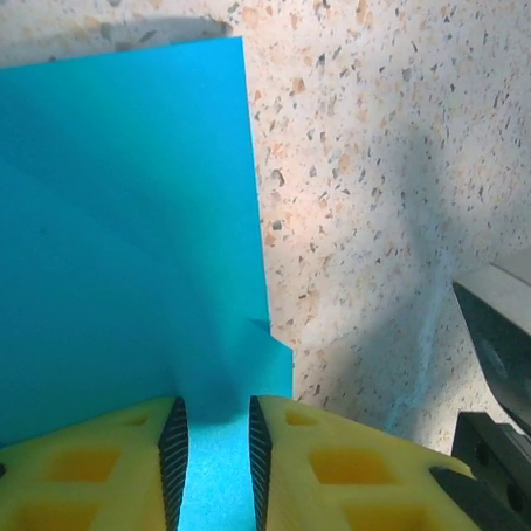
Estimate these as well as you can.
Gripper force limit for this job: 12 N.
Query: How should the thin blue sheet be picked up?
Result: Gently pinch it by an edge.
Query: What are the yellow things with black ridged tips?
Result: They are the gripper's fingers.
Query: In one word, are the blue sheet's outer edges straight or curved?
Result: Straight
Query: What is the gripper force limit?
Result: 12 N
Query: Find the gripper displacement, left-right and up-down in the camera view, that aligns it with the spot at (69, 228). In mm, please. Reply in plain English.
Result: Translate 22 mm left and 45 mm up.
